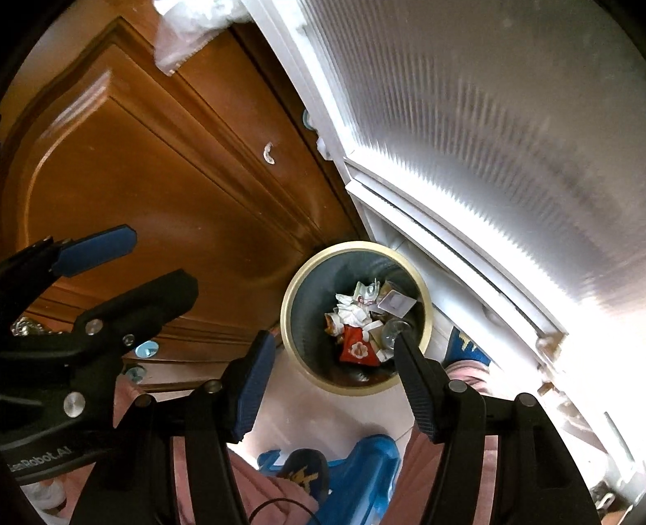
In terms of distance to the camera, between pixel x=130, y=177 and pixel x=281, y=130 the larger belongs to pixel x=281, y=130.
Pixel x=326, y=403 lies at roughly fifty-seven centimetres from the camera.
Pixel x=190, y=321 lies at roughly thirty-six centimetres from the camera.
